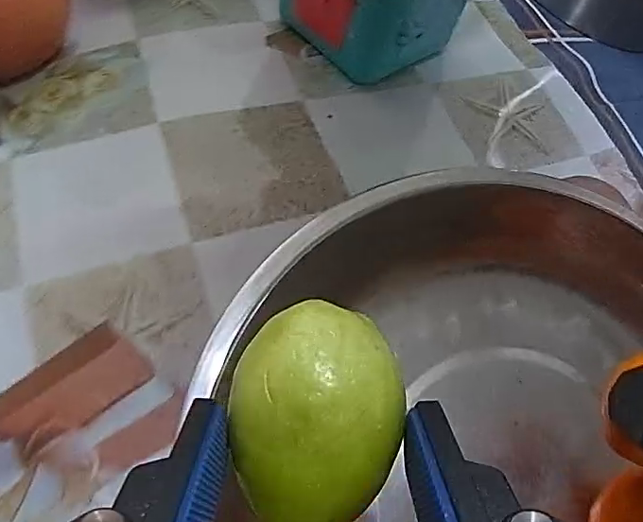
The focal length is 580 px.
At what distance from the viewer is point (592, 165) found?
0.271 meters

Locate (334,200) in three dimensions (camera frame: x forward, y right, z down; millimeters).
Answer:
(235, 5, -25)

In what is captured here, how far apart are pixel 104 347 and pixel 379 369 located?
11.5cm

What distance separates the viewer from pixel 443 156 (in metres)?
0.258

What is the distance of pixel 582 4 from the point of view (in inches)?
12.67

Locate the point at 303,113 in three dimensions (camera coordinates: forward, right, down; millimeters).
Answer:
(256, -8, -66)

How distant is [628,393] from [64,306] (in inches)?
7.39

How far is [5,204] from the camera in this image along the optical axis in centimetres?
21.0

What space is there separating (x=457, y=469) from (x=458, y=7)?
235 millimetres

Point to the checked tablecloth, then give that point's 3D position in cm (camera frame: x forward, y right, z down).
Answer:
(111, 162), at (22.7, -8.7, -4.1)

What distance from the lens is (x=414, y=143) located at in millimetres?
259

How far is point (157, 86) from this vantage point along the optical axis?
0.822ft

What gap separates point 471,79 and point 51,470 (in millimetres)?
262

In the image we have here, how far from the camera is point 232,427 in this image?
0.120m

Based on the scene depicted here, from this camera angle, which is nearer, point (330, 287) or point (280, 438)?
point (280, 438)

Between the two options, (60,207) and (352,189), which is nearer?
(60,207)

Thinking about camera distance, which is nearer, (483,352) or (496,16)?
(483,352)

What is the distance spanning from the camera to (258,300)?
0.176 metres
